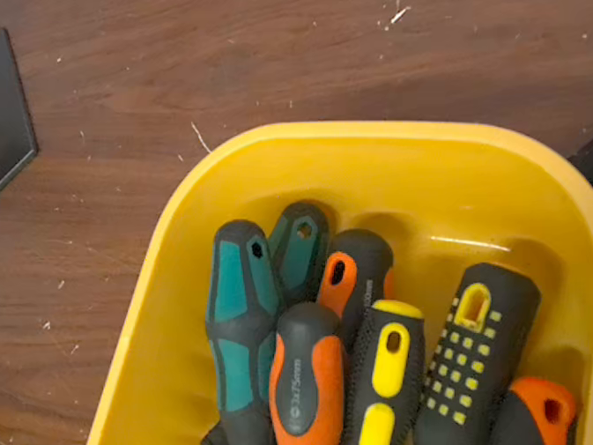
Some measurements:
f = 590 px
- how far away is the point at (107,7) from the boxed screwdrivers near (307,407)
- Roughly 34.5 centimetres in a straight line.
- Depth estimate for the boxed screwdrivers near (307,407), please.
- Looks like 19.7 centimetres.
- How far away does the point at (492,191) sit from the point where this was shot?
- Roughly 20.6 centimetres.
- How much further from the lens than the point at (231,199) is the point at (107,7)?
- 18.7 centimetres.
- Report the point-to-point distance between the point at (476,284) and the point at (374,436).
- Straight line: 6.0 centimetres.
